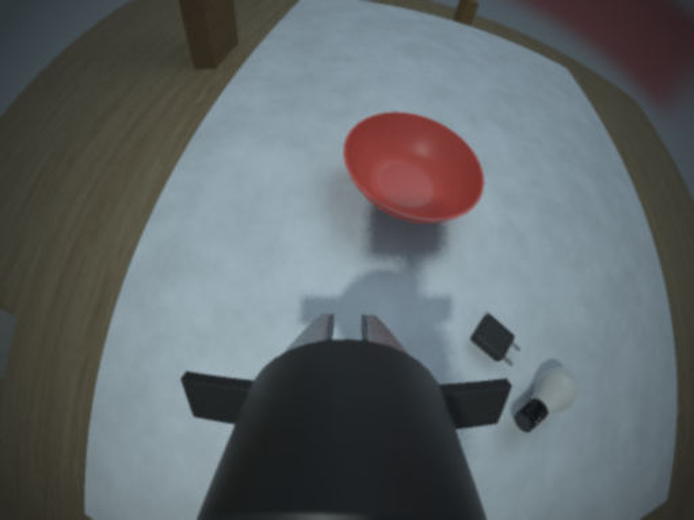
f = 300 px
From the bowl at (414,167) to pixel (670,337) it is 55 centimeters.
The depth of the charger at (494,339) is 27 centimeters.
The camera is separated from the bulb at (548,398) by 22 centimeters.
